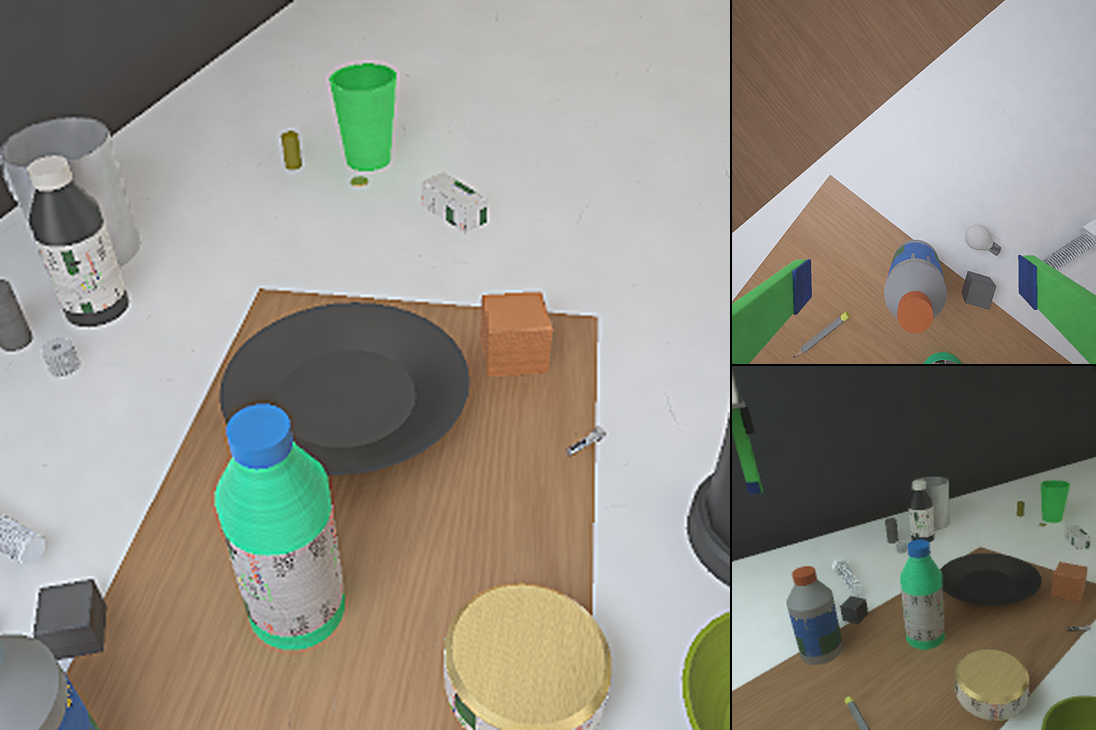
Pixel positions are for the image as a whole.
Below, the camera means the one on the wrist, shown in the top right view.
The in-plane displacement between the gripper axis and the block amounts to 79 millimetres to the right and 91 millimetres down.
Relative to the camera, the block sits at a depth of 321 millimetres.
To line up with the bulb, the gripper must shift right.
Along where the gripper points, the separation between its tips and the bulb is 195 millimetres.
